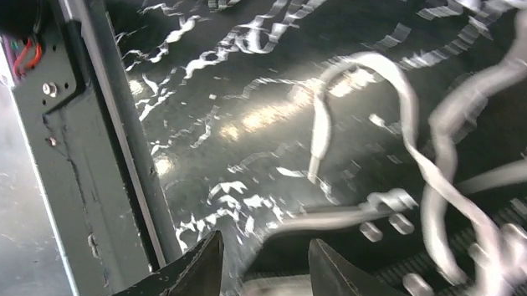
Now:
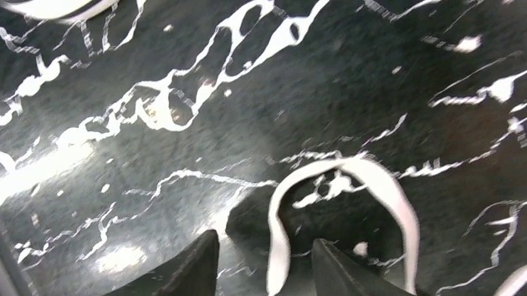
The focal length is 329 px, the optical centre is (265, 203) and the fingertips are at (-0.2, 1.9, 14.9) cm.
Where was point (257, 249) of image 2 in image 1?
[306, 126]
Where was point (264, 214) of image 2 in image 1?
[312, 101]
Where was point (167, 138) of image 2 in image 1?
[253, 58]
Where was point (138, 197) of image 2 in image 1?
[231, 100]
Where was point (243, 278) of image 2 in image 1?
[296, 148]
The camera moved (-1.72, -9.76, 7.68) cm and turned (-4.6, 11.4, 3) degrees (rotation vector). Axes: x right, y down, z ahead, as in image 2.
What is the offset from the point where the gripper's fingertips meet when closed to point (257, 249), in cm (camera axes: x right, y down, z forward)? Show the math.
Same point in image 1: (306, 126)
Lens distortion: small
Corrected for the turn = (306, 126) rotated by (4.6, -11.4, -3) degrees = (236, 97)
Parallax in y = 97 - 249 = -152 px
Pixels from centre = 97 - 203 = -106 px
Depth = (focal length * move down - pixels from centre * move ahead) / parallax = (329 * (-9.76) - (-106) * 7.68) / (-152) = (-3211.04 - (-814.08)) / (-152) = -2396.96 / (-152) = 15.8 cm
Right of the camera = (x - centre x) * depth / focal length = (257 - 265) * 15.8 / 329 = -0.4 cm
Down from the camera = (y - centre y) * depth / focal length = (249 - 203) * 15.8 / 329 = 2.2 cm
Offset = (right, down, depth) - fingertips = (-0.4, 2.2, 15.8) - (-0.2, 1.9, 14.9) = (-0.2, 0.3, 0.9) cm
Would the fingertips close on that exact spot? yes
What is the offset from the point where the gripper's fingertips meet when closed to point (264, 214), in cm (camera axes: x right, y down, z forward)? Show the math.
Same point in image 1: (312, 101)
Lens distortion: small
Corrected for the turn = (312, 101) rotated by (4.6, -11.4, -3) degrees = (240, 71)
Parallax in y = 71 - 214 = -143 px
Pixels from centre = 71 - 203 = -132 px
Depth = (focal length * move down - pixels from centre * move ahead) / parallax = (329 * (-9.76) - (-132) * 7.68) / (-143) = (-3211.04 - (-1013.76)) / (-143) = -2197.28 / (-143) = 15.4 cm
Right of the camera = (x - centre x) * depth / focal length = (264 - 265) * 15.4 / 329 = 0.0 cm
Down from the camera = (y - centre y) * depth / focal length = (214 - 203) * 15.4 / 329 = 0.5 cm
Offset = (right, down, depth) - fingertips = (0.0, 0.5, 15.4) - (-0.2, 1.9, 14.9) = (0.2, -1.4, 0.5) cm
Would the fingertips close on that exact spot? maybe
